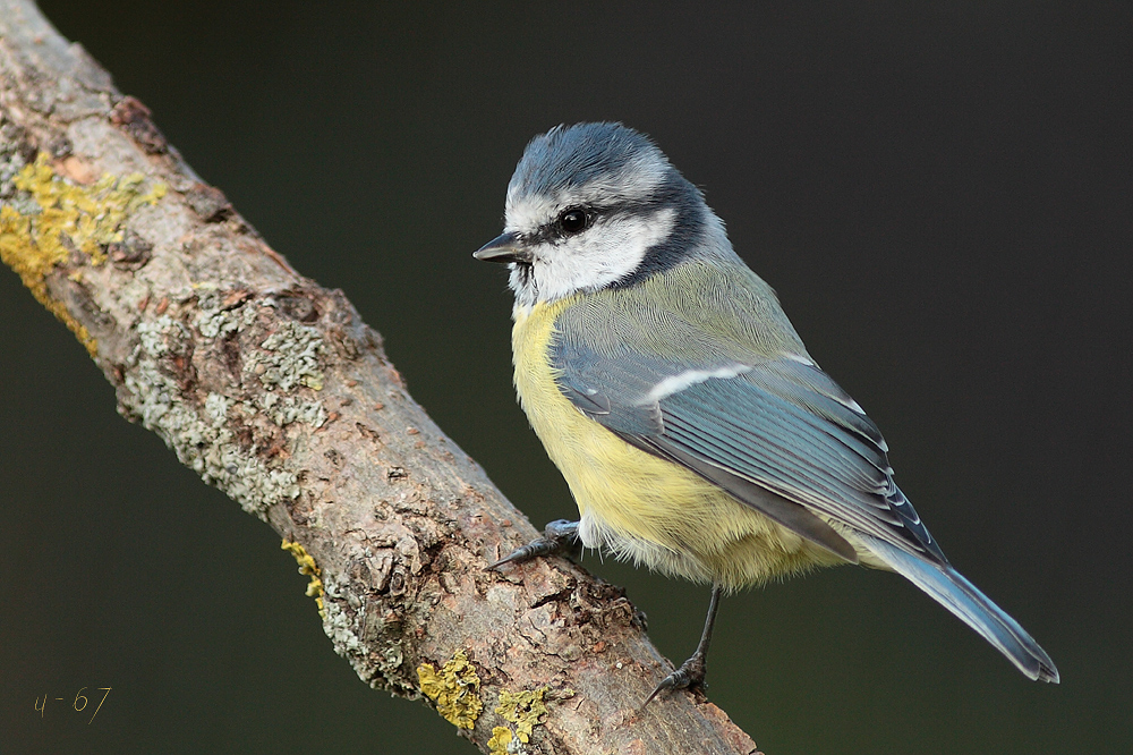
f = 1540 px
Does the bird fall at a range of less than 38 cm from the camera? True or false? True.
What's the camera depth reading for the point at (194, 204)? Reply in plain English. 23 cm, roughly.
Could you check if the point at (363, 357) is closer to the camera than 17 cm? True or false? False.
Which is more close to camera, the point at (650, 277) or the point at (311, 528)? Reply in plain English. The closer one is the point at (311, 528).
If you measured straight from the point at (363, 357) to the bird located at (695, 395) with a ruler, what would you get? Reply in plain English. Roughly 5 cm.
